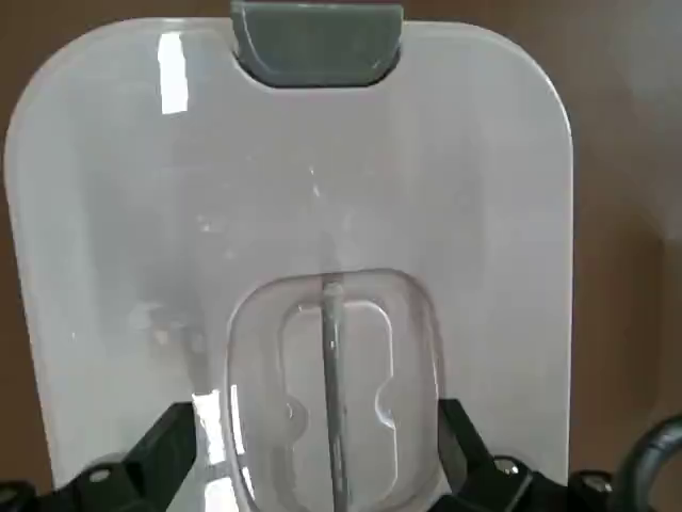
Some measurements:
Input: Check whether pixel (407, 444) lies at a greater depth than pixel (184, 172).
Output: Yes
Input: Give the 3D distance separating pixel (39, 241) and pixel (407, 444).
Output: It comes to 17.1 cm.
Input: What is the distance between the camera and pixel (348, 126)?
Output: It's 16.2 cm away.
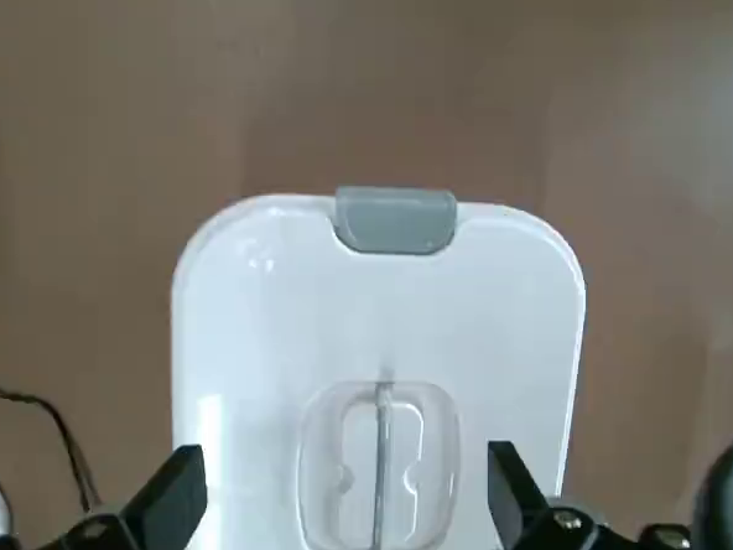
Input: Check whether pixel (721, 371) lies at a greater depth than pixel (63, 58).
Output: Yes
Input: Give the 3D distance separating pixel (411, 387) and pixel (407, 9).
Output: It comes to 25.5 cm.
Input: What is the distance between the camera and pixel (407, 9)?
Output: It's 33.1 cm away.
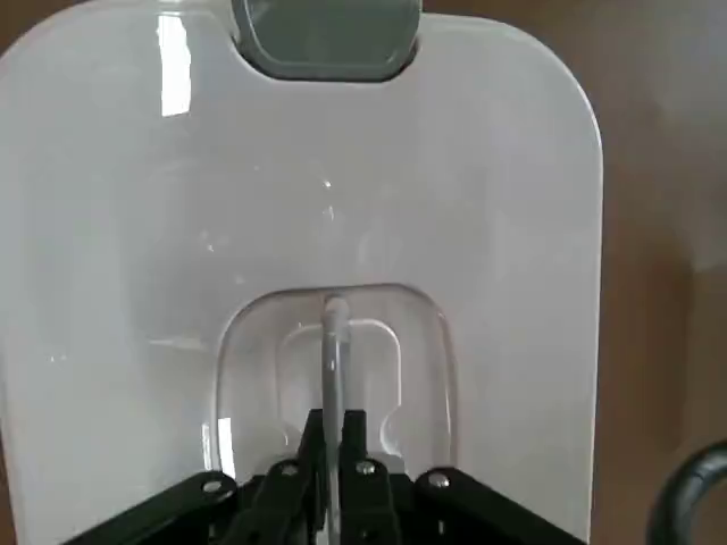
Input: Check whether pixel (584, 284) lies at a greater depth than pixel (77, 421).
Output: Yes
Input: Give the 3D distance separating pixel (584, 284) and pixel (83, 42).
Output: It comes to 20.4 cm.
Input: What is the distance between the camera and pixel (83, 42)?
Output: It's 13.7 cm away.
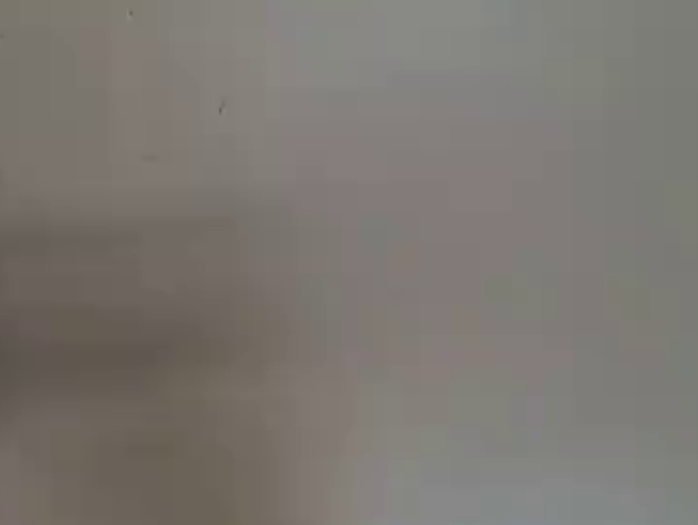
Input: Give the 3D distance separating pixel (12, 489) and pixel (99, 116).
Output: It comes to 34.0 cm.
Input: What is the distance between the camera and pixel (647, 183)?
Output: It's 62.4 cm away.
